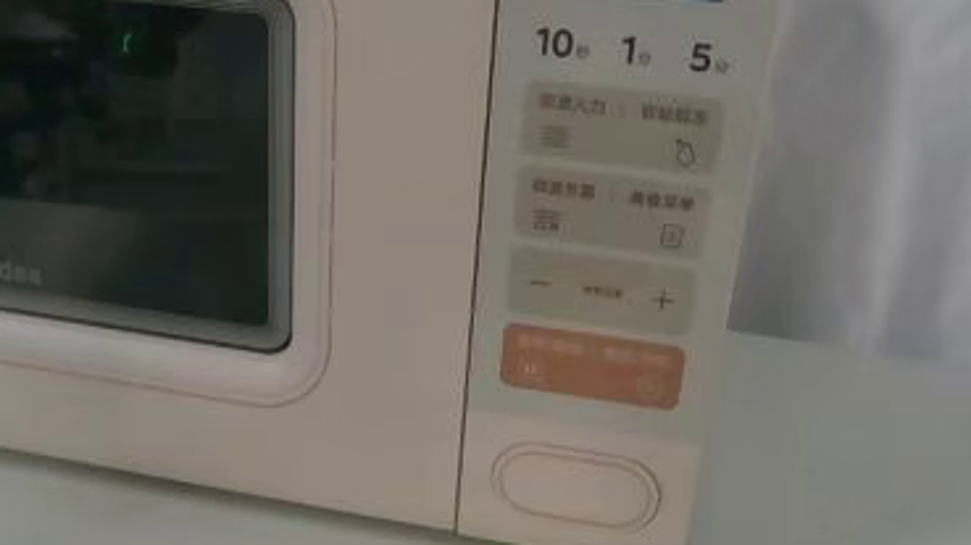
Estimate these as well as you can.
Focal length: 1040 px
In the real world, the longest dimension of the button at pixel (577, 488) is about 0.06 m.
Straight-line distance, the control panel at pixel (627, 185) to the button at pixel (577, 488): 0.11 m.
